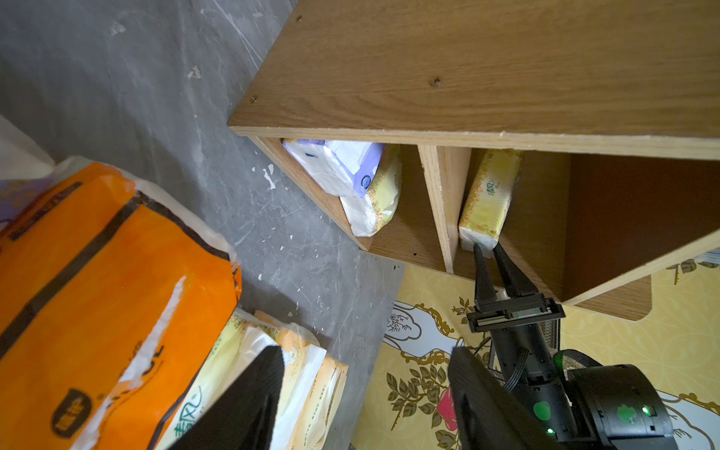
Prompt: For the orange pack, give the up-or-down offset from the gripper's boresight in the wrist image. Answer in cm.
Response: Up by 2.0 centimeters

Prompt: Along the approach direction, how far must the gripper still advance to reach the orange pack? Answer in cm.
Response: ~1.5 centimeters

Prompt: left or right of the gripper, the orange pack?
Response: Left

